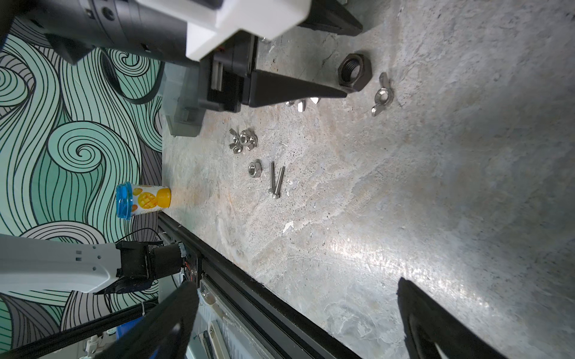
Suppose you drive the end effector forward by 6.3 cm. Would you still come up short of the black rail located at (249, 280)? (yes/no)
Yes.
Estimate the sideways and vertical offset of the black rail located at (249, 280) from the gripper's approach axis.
0.06 m to the left, 0.17 m down.
